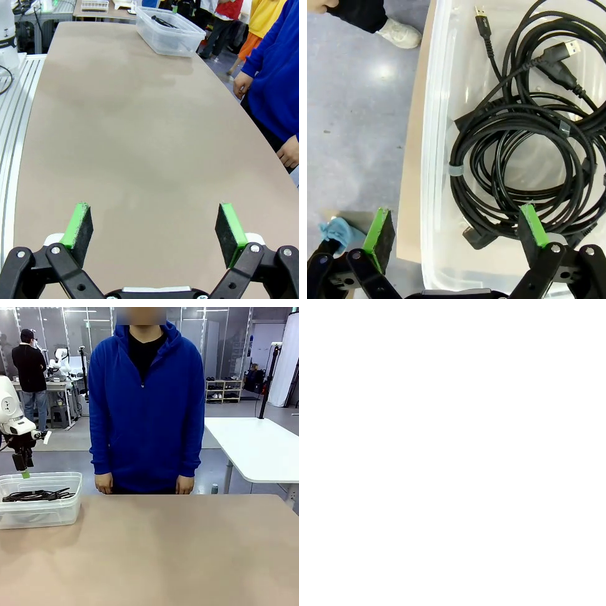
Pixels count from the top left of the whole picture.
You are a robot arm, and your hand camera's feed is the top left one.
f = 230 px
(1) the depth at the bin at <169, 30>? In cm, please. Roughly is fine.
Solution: 72
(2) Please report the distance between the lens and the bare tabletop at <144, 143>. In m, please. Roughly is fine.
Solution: 0.46
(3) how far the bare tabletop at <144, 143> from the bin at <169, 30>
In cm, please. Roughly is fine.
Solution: 48
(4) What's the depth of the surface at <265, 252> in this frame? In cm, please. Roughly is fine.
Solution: 9
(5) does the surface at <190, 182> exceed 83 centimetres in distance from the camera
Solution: No.
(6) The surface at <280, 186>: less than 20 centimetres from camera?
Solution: No.
